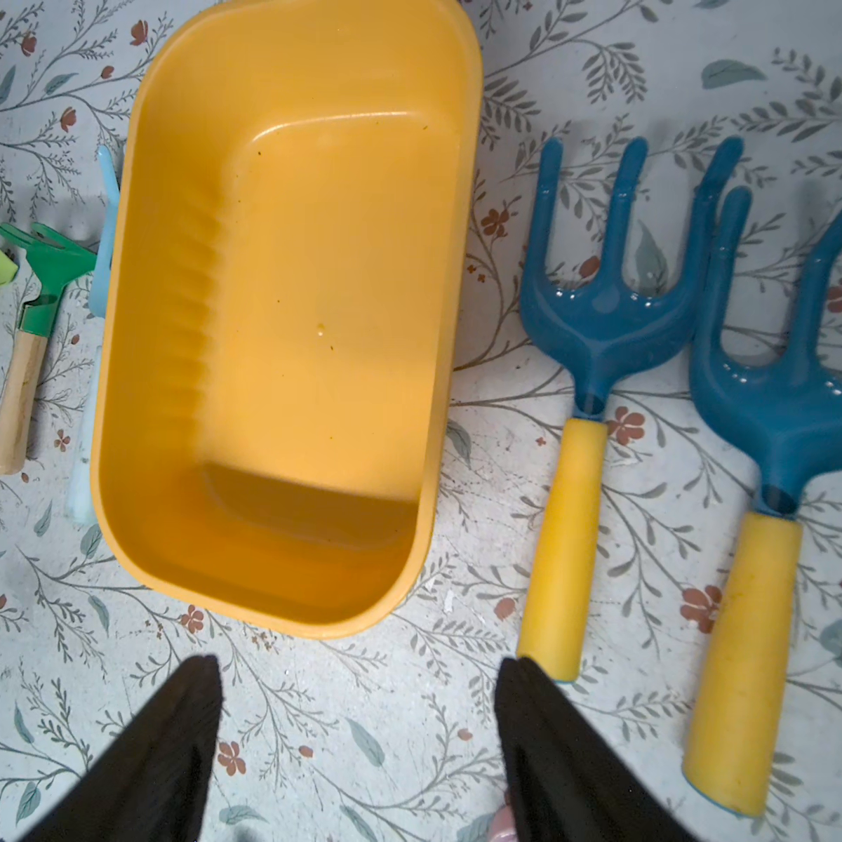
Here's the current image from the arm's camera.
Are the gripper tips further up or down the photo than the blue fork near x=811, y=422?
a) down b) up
a

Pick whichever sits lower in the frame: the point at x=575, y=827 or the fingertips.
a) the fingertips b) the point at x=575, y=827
b

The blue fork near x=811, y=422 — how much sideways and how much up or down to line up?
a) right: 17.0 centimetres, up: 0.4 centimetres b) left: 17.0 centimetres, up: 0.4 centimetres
a

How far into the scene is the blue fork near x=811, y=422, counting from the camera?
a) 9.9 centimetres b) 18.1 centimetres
b

